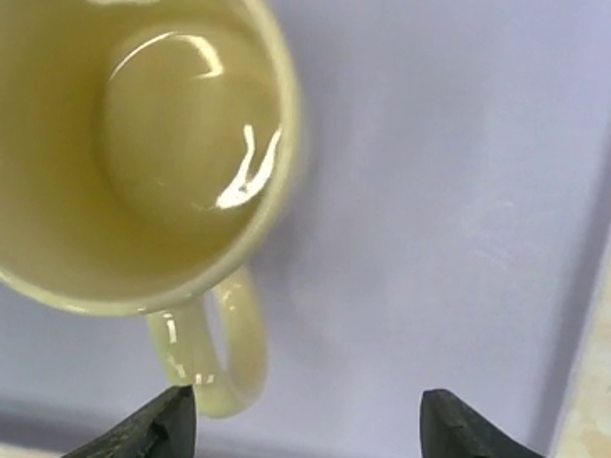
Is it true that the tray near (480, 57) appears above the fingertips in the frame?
yes

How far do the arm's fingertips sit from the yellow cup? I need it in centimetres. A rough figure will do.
roughly 12 cm

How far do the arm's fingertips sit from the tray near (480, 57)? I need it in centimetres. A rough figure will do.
roughly 14 cm

